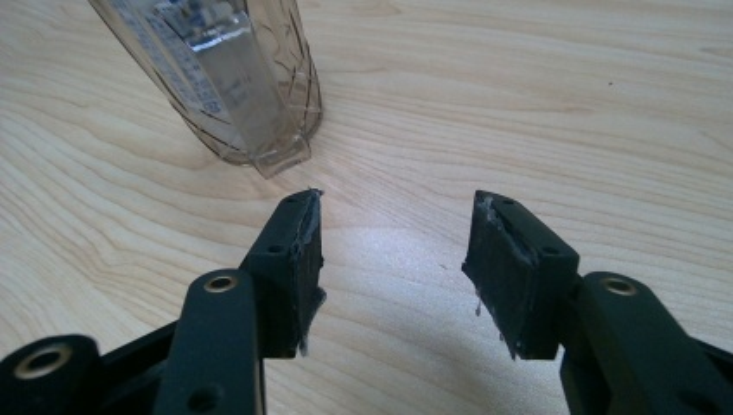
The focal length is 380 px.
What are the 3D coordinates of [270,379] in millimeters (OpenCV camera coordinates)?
(-34, 62, 135)

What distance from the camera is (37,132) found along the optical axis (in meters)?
0.253

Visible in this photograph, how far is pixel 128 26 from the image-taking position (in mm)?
131

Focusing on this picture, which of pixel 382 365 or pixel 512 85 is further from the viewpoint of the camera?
pixel 512 85

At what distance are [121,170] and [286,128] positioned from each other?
0.356 ft

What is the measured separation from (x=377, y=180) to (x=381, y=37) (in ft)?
0.396

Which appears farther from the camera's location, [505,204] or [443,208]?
[443,208]

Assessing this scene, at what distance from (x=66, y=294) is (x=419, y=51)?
8.92 inches

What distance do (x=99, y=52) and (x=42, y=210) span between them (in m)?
0.165

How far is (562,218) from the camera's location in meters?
0.151

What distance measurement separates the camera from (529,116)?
185 mm

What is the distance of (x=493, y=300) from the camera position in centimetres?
8.8

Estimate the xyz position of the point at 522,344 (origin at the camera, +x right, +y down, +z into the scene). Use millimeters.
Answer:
(32, 28, 77)

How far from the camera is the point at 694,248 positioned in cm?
13.6

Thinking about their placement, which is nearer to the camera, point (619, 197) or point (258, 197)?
point (619, 197)

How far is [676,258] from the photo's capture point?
0.442ft

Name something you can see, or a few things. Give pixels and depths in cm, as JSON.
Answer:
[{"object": "packet", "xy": [227, 73], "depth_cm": 14.8}]

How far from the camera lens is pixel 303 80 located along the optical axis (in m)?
0.178
